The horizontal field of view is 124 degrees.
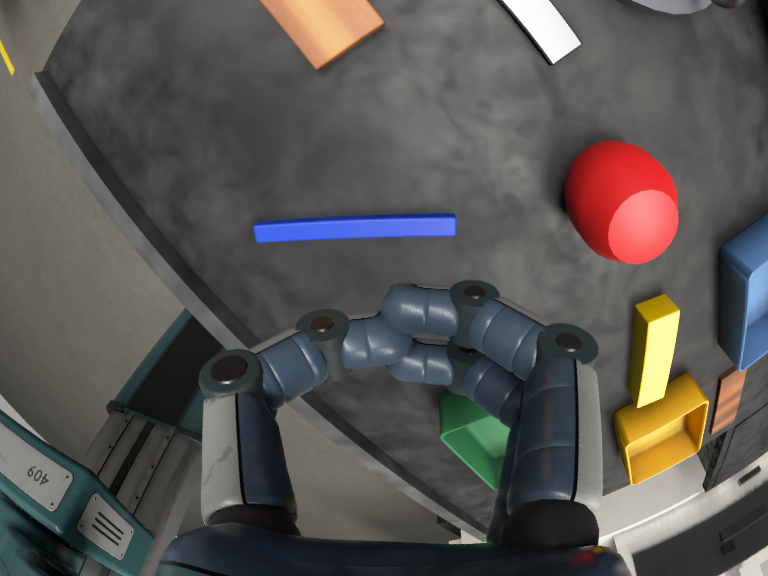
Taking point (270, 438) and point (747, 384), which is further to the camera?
point (747, 384)

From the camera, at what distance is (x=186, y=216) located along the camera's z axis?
0.244 meters

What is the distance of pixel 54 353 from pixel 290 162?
310.0 centimetres

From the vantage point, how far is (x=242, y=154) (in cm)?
21.7

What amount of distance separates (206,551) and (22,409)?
582.7cm

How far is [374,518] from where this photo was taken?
8.441ft

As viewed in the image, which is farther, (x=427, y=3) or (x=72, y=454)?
(x=72, y=454)

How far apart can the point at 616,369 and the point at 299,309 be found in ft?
1.008

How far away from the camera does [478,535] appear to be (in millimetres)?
488

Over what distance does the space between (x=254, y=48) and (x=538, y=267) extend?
0.248m

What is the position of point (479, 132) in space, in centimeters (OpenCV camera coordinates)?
(5.9, -9.7, 20.1)

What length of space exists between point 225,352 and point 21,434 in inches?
15.46

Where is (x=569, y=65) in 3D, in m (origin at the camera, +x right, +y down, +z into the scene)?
(0.116, -0.139, 0.170)

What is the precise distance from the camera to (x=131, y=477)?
393 mm

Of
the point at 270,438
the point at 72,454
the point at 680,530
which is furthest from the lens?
the point at 72,454

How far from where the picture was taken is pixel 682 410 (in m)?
0.265

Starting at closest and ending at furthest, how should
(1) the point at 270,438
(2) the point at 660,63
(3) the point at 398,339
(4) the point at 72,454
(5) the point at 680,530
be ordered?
(1) the point at 270,438, (3) the point at 398,339, (2) the point at 660,63, (5) the point at 680,530, (4) the point at 72,454

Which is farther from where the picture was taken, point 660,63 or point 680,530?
point 680,530

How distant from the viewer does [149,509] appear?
0.363 meters

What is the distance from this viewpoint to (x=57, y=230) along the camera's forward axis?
4.352ft

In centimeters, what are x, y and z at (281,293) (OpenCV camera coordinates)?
(-8.2, 0.4, 27.5)

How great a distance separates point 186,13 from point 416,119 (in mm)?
178

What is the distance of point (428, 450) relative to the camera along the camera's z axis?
375mm
